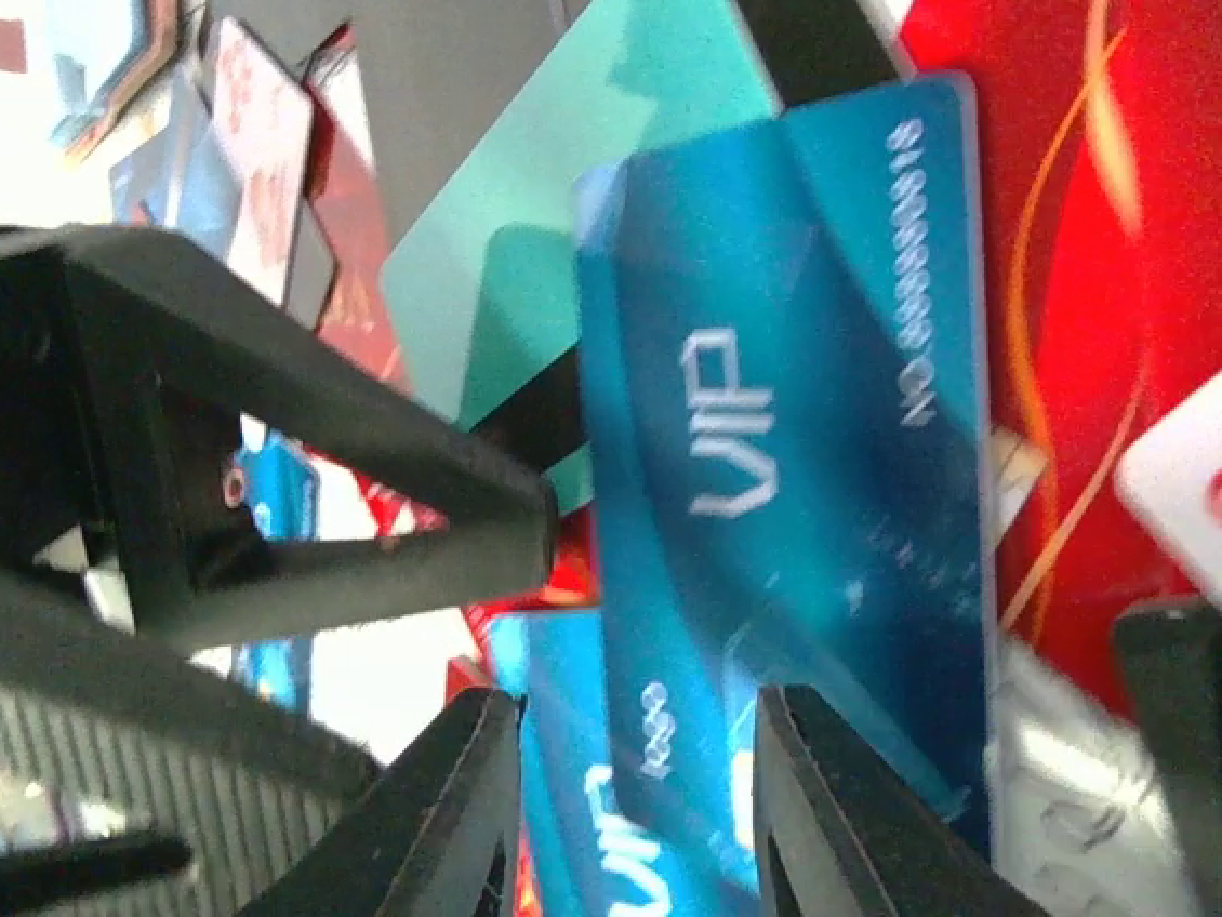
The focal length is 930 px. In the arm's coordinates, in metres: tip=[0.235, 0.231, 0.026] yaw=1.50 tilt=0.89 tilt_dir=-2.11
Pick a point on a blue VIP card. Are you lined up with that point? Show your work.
Blue VIP card: pixel (781, 241)
Where the gripper would land, going straight down: (743, 699)
Gap right in the image ~ 0.006 m
Gap up in the image ~ 0.051 m
Image right, in the arm's axes = (cos(yaw), sin(yaw)) = (cos(1.50), sin(1.50)) = (0.071, 0.997)
Image up, in the arm's axes = (-sin(yaw), cos(yaw)) = (-0.997, 0.071)
Move = gap right * image right + gap up * image up = 0.006 * (0.071, 0.997) + 0.051 * (-0.997, 0.071) = (-0.050, 0.010) m
New position = tip + move = (0.235, 0.231) + (-0.050, 0.010) = (0.185, 0.241) m
Length of the move = sqrt((-0.050)**2 + 0.010**2) = 0.051 m
Lined up (within 0.02 m)? 0.051 >= 0.02, so no
